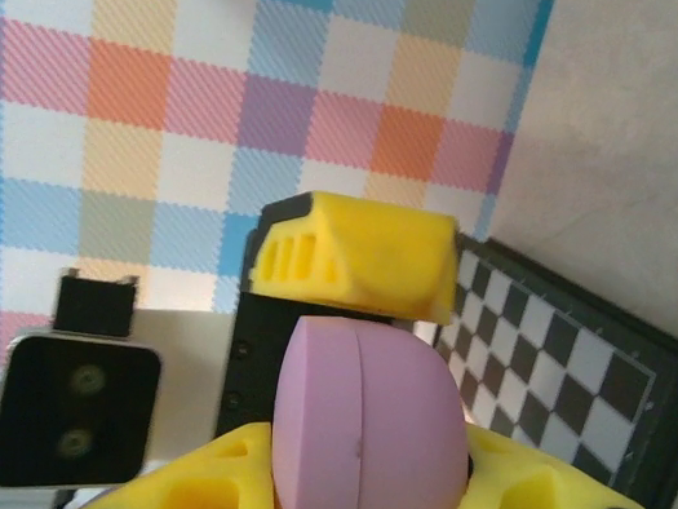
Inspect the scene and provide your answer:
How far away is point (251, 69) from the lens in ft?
2.023

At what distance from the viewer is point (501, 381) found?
512mm

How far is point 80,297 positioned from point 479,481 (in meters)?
0.131

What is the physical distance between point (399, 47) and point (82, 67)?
0.376 meters

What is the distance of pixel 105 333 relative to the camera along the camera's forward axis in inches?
6.17

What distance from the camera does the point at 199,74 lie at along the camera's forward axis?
23.96 inches

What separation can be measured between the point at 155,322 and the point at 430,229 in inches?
4.28

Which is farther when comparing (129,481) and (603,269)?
(603,269)

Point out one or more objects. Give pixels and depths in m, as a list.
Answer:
- purple charging case [357,393]: 0.066 m

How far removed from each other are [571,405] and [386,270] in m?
0.382

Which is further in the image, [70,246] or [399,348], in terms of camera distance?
[70,246]

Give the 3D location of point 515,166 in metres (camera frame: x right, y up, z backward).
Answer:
(0.219, 0.109, -0.624)

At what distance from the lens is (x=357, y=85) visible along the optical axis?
642mm

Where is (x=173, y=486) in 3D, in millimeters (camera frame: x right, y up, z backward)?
(-22, -31, -68)

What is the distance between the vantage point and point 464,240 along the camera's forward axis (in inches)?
25.10

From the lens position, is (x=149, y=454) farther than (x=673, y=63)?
No

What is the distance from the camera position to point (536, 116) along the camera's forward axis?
595 millimetres

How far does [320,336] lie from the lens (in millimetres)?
73
